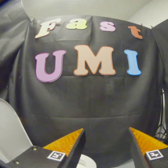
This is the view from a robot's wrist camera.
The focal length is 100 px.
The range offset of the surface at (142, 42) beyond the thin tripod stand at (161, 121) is 23.8 centimeters.
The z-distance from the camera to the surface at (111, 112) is 71.3 centimeters.
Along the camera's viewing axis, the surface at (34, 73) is 82.6 centimeters out.
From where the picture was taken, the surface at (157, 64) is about 81.9 centimeters away.
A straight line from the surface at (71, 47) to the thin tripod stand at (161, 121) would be 120.0 centimeters long.
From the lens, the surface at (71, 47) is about 84.9 centimeters away.
